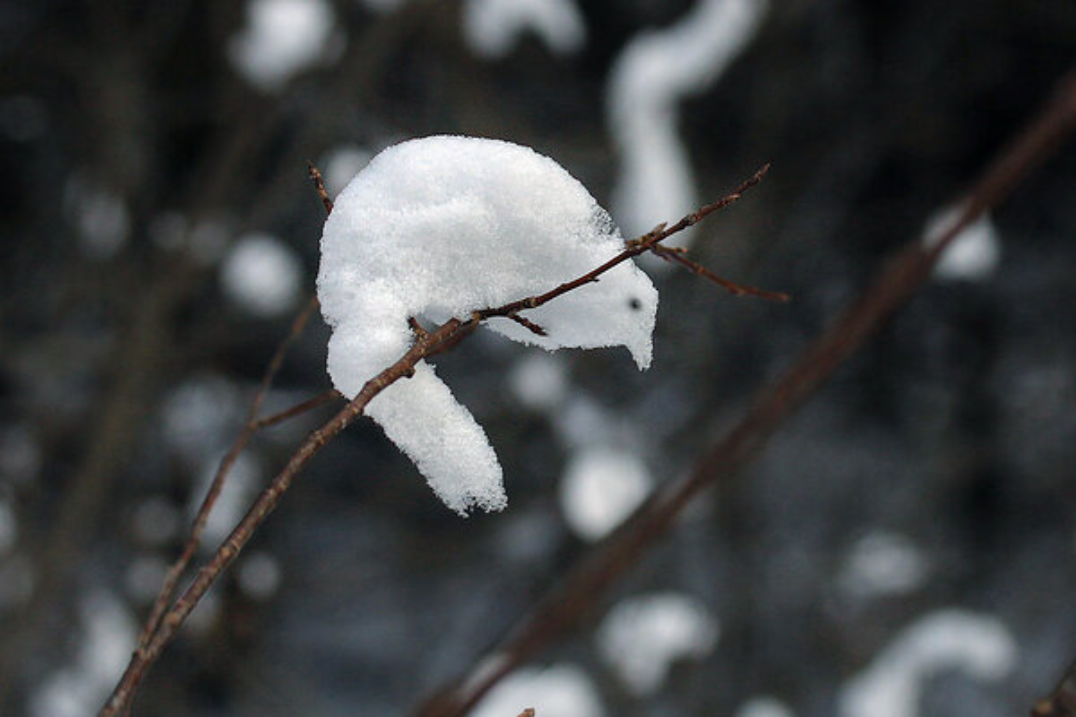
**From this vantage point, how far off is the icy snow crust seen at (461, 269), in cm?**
28.2

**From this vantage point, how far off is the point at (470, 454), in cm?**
27.2

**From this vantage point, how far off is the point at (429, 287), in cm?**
28.0

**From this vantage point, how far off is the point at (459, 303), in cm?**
27.9

